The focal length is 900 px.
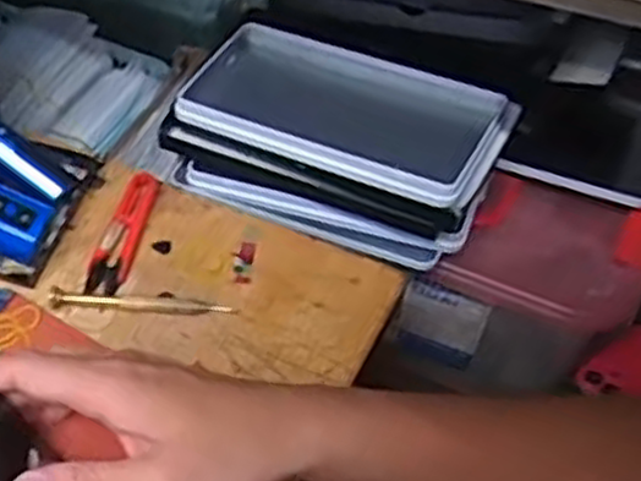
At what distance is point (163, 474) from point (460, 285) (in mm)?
280

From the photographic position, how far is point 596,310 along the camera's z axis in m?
0.57

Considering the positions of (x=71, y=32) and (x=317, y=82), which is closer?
(x=317, y=82)

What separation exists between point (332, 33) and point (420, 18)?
6.4 cm

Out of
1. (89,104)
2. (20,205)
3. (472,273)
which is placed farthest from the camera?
(89,104)

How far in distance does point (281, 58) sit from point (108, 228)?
16.7cm

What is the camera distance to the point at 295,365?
0.50m

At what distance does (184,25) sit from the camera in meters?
0.84

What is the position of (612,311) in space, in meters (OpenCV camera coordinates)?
(0.166, 0.043, 0.572)

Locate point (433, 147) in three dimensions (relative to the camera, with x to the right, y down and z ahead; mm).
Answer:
(69, -59, 609)

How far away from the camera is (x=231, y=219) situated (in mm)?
555

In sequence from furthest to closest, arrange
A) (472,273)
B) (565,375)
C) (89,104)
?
(89,104) > (565,375) > (472,273)

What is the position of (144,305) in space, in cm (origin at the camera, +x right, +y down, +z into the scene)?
(-10.2, 3.7, 51.4)

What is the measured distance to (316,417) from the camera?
0.40 meters

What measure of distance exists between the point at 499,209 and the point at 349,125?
0.358 ft

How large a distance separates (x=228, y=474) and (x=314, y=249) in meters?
0.20

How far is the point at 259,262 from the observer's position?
1.775ft

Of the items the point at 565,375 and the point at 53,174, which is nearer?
the point at 53,174

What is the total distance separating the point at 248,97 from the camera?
611mm

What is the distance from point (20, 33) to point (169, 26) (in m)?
0.14

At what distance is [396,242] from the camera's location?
570 mm

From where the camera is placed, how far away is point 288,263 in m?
0.54

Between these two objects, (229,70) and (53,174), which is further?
(229,70)
